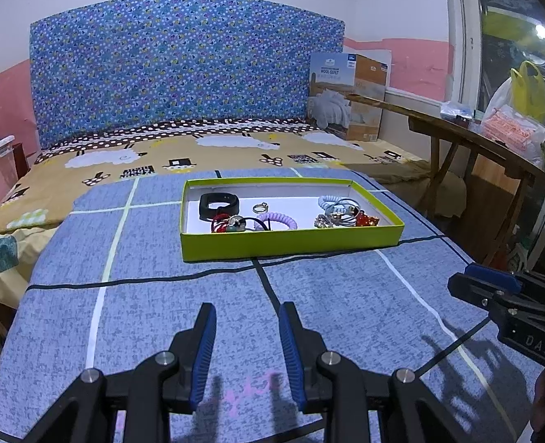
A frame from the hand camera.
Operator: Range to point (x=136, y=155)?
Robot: ~799 millimeters
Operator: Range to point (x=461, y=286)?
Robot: ~150 millimeters
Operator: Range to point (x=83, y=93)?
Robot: ~952 millimeters
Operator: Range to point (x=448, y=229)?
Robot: ~1043 millimeters
